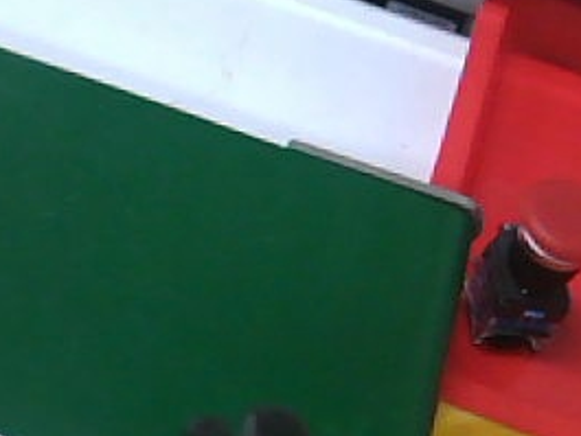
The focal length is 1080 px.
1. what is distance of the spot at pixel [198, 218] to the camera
39.2 cm.
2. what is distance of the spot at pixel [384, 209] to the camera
41.2 cm.
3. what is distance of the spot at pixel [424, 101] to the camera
54.6 cm.
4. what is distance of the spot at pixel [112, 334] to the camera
35.7 cm.
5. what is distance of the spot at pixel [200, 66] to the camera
52.5 cm.
